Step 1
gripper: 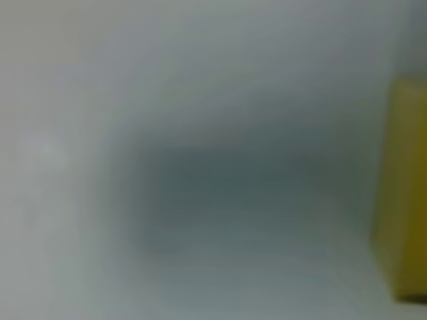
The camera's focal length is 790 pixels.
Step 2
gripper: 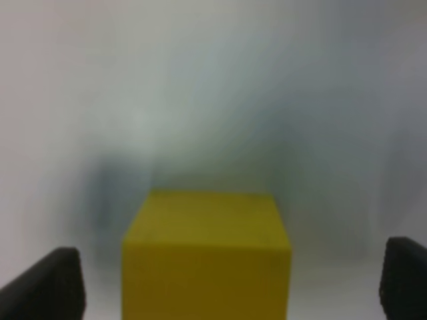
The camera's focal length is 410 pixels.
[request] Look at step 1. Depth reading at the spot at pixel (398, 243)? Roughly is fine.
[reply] Approximately 15 cm.
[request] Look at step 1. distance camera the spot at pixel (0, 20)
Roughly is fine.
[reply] It's 18 cm away.
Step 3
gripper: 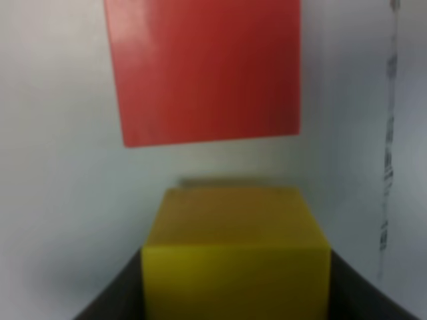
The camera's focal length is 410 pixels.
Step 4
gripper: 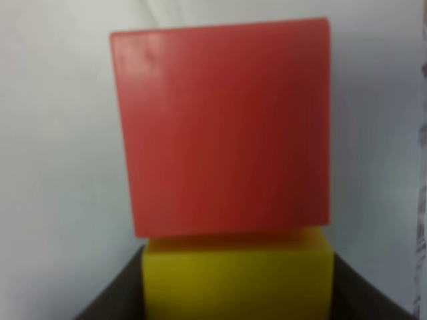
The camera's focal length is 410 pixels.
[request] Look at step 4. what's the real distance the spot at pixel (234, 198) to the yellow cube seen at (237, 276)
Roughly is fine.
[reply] About 2 cm.
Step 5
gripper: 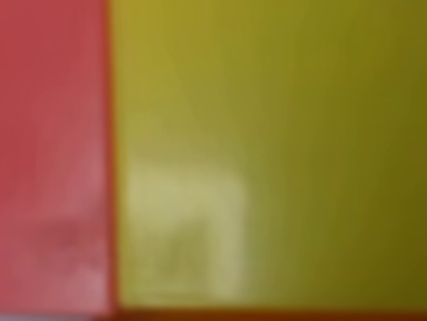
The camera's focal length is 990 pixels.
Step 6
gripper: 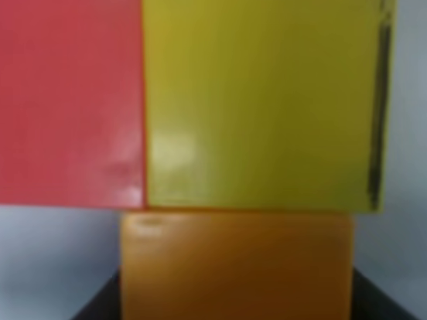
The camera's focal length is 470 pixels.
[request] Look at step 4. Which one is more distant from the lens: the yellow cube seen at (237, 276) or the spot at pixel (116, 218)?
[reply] The spot at pixel (116, 218) sits farther back.
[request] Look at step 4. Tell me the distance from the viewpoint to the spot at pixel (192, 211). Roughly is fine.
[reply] I'd say 8 cm.
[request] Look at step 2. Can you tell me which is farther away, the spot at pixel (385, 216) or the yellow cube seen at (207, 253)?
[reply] the spot at pixel (385, 216)
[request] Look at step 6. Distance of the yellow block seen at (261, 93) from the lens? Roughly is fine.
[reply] Somewhere near 7 cm.
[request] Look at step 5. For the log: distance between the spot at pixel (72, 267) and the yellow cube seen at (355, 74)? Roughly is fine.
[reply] Just about 3 cm.
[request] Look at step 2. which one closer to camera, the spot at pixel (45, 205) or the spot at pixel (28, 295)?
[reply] The closer one is the spot at pixel (28, 295).
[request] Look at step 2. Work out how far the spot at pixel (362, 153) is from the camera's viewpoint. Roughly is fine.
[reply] It's about 13 cm away.
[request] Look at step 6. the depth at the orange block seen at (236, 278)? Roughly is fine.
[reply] About 8 cm from the camera.
